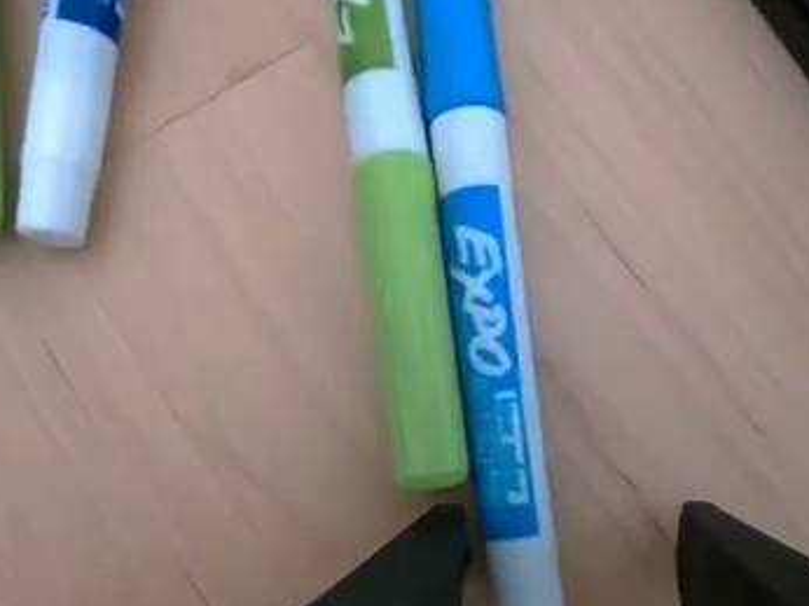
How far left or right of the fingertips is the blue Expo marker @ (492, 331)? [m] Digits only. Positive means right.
-0.010
